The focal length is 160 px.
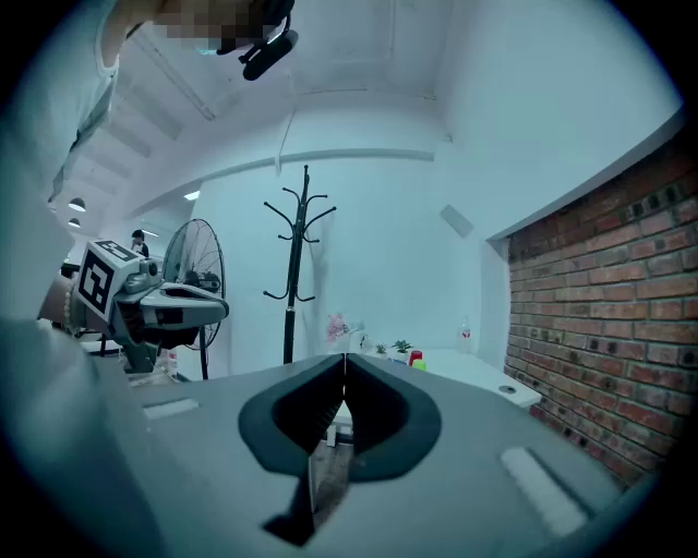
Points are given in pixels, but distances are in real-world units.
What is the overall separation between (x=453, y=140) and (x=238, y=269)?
190.8 cm

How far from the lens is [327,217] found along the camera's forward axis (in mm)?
1073

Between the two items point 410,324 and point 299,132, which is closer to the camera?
point 410,324

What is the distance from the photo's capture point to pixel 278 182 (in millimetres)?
1167

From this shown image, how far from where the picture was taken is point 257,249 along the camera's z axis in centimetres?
111.4

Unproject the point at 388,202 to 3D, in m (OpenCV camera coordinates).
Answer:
(0.276, -0.477, 1.032)

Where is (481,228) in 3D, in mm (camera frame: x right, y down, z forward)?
(766, -260, 774)

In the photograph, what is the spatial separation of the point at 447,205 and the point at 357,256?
0.631m

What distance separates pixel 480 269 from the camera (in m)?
0.758

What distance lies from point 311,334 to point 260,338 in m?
0.391

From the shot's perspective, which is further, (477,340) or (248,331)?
(248,331)

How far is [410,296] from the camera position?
3.086ft

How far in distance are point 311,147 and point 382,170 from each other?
595 millimetres

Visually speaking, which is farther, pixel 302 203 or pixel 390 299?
pixel 390 299

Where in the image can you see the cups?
(419,360)

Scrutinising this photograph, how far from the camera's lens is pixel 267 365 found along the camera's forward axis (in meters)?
1.000

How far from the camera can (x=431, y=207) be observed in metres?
0.988

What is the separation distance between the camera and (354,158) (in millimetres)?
1107
